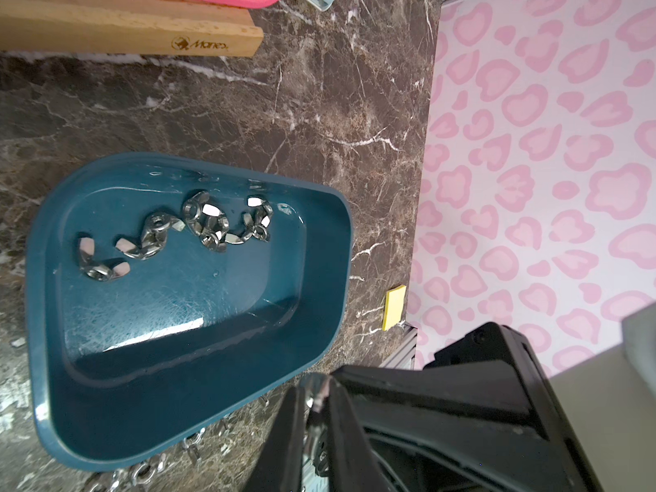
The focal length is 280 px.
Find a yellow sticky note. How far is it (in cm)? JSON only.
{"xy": [395, 296], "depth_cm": 56.8}
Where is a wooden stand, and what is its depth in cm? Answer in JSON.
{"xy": [69, 26], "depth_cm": 11.5}
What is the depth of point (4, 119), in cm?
14.3
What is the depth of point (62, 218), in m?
0.16
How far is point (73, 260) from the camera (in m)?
0.17
